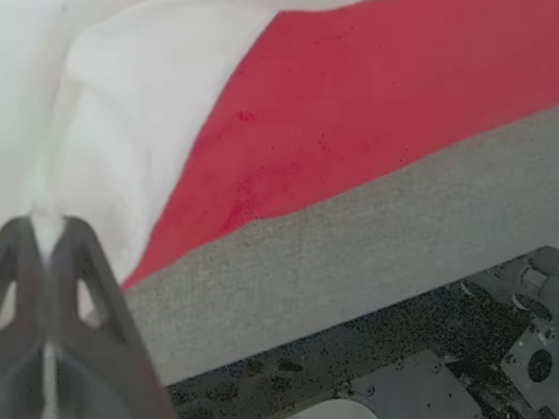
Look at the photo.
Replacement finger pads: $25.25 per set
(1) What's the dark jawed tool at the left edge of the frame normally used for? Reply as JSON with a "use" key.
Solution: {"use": "gripping and picking up objects"}
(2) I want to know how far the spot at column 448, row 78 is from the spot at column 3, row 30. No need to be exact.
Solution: Approximately 13 cm.
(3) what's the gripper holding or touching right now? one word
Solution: fabric
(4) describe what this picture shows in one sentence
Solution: A dark gripper at the lower left is up against white cloth, with a red area and a grey strip beside it and dark, metallic-looking parts in the bottom right corner.
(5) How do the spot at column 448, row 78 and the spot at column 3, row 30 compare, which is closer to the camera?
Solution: The spot at column 3, row 30.
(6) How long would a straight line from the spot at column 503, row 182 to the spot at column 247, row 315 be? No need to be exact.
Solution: Approximately 9 cm.
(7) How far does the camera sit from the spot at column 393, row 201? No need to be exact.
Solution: Approximately 23 cm.
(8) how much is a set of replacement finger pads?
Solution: $25.25 per set
